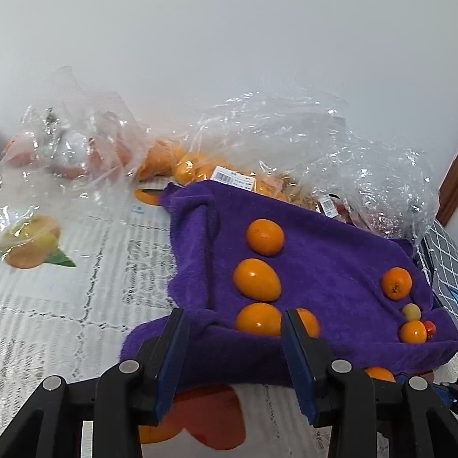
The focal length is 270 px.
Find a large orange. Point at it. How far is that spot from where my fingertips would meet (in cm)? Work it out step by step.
Where the fingertips would meet: pixel (234, 316), depth ≈ 13.1 cm
Large orange: pixel (264, 233), depth ≈ 26.9 cm
Ahead = object depth - fingertip depth = 26.9 - 13.1 = 13.8 cm
Right of the fingertips ≈ 3.0 cm
Down from the fingertips ≈ -4.8 cm
Distance = √(ahead² + right² + down²) = √(13.8² + 3.0² + (-4.8)²) = 14.9 cm
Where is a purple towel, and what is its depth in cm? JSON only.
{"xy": [329, 267], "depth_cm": 31.2}
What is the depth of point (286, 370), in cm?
16.4
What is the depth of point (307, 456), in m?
0.128
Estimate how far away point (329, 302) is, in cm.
25.8
